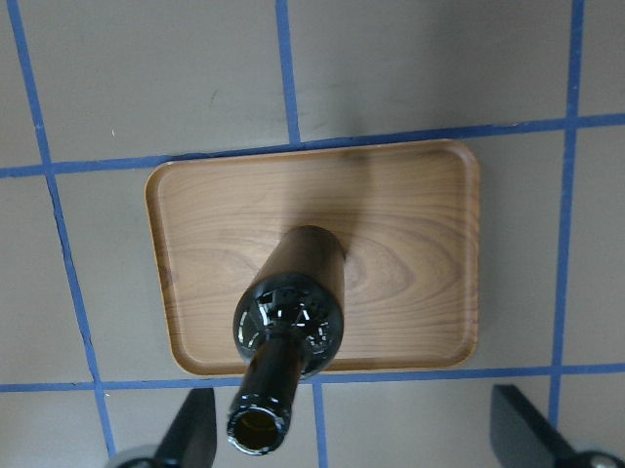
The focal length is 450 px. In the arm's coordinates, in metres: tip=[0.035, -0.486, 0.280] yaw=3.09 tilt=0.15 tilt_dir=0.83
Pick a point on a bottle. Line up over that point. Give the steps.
Bottle: at (287, 326)
Where the gripper would land: (355, 230)
Offset right in the image ≈ -0.037 m
Offset up in the image ≈ -0.017 m
Image right, in the arm's axes = (cos(yaw), sin(yaw)) = (cos(3.09), sin(3.09)) = (-0.999, 0.052)
Image up, in the arm's axes = (-sin(yaw), cos(yaw)) = (-0.052, -0.999)
Move = offset right × image right + offset up × image up = -0.037 × (-0.999, 0.052) + (-0.017) × (-0.052, -0.999) = (0.038, 0.015) m
Goal = tip + move = (0.035, -0.486) + (0.038, 0.015) = (0.073, -0.471) m
Distance to move = √(0.038² + 0.015²) = 0.041 m
Already lined up (within 0.02 m)? 0.041 ≥ 0.02, so no
